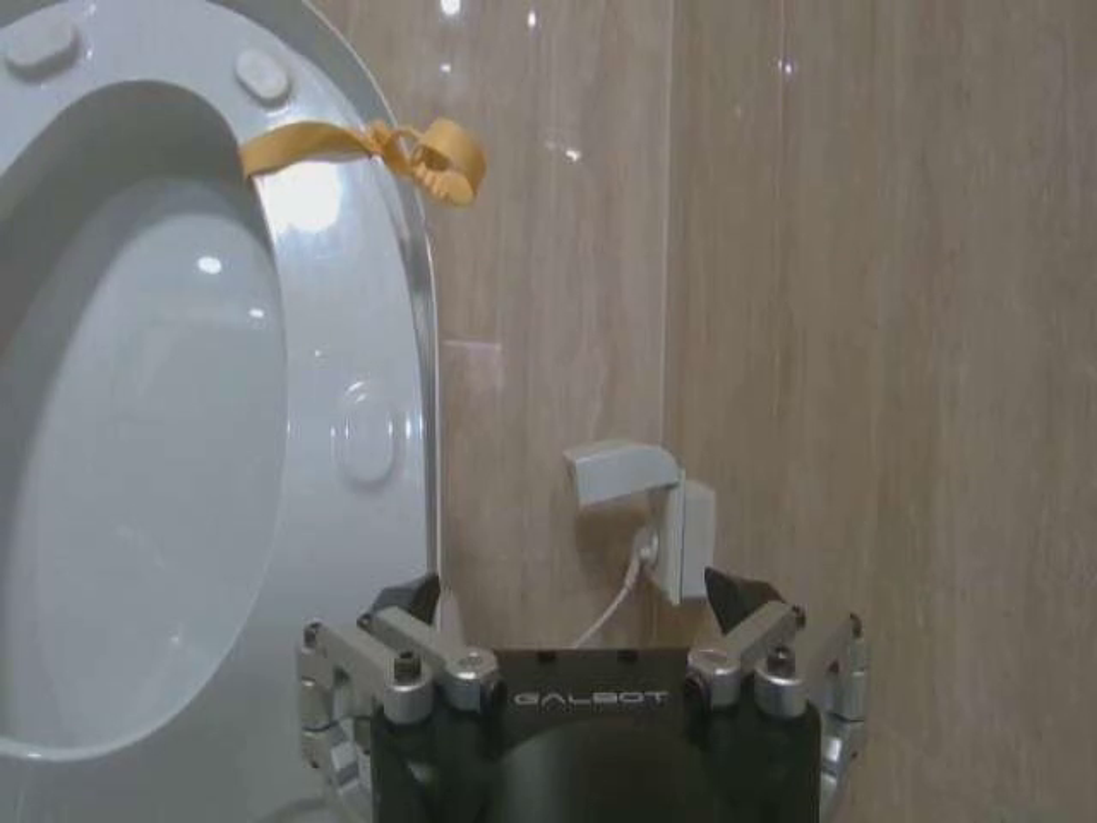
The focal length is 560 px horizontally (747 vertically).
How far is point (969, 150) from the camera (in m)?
0.328
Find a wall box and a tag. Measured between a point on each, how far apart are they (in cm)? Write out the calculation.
Wall box: pixel (660, 513), depth ≈ 55.9 cm
Tag: pixel (384, 153), depth ≈ 32.7 cm
Difference across the image ≈ 27.9 cm
Depth difference = 55.9 - 32.7 = 23.2 cm
Straight-line distance = √(difference across the image² + depth difference²) = √(27.9² + 23.2²) = 36.3 cm
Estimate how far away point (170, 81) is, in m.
0.343
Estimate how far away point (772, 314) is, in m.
0.513
